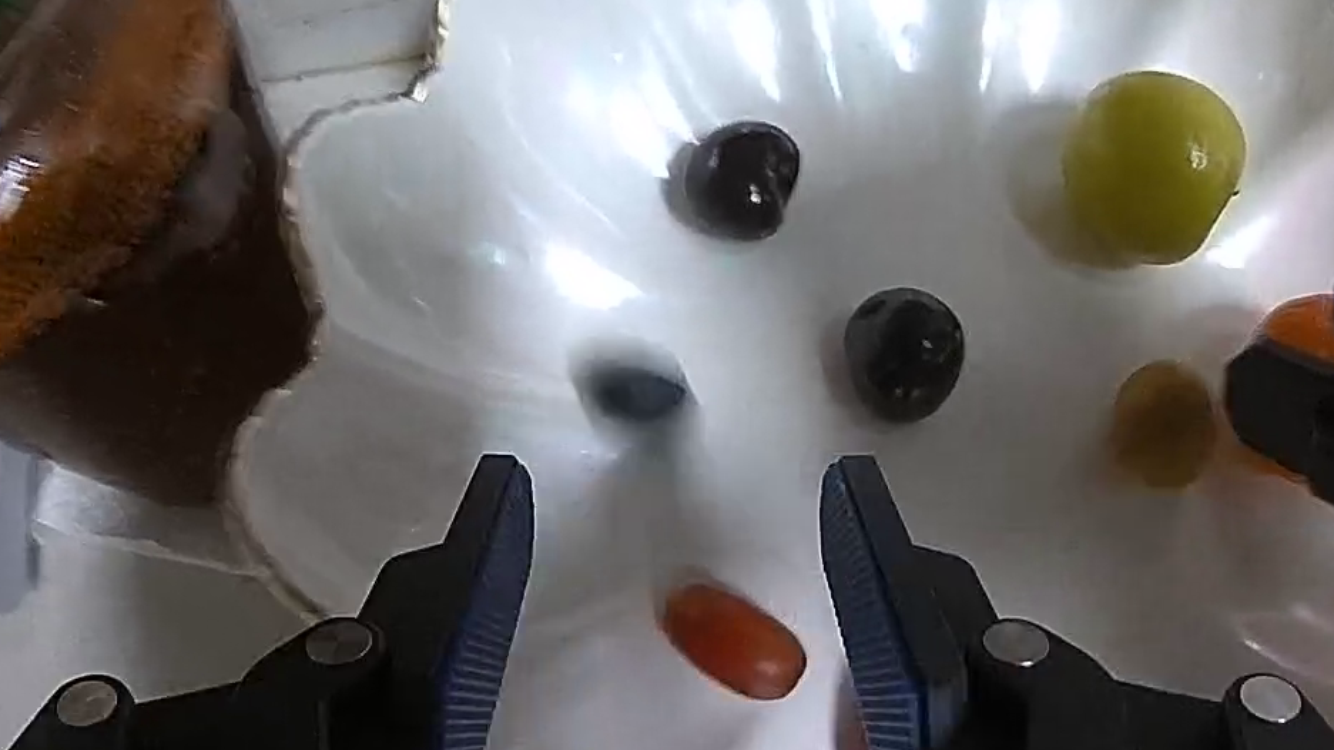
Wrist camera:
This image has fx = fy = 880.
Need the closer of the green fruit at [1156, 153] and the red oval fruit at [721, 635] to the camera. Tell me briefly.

Looks like the red oval fruit.

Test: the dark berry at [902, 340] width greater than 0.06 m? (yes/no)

no

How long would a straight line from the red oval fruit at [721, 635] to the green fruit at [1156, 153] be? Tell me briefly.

Around 0.144 m.

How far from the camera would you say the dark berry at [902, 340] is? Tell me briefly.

Estimated at 0.178 m.

